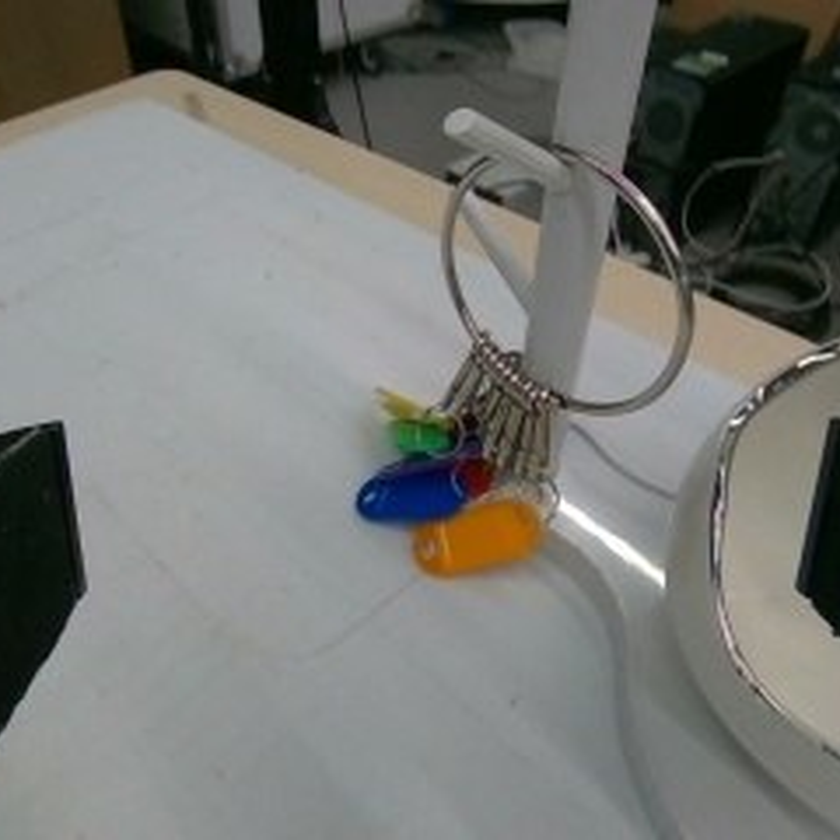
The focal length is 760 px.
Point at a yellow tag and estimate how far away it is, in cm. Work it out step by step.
Pixel: (467, 544)
Opposite edges: (413, 554), (542, 521)
Span in the image = sqrt((542 - 413)^2 + (554 - 521)^2) = 133 px
Actual span ≈ 4.7 cm
Distance from the camera = focal length * actual span / span in the image = 760 * 4.7 / 133 = 26.9 cm
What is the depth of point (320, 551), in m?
0.283
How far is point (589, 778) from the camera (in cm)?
22.1
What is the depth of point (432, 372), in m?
0.353
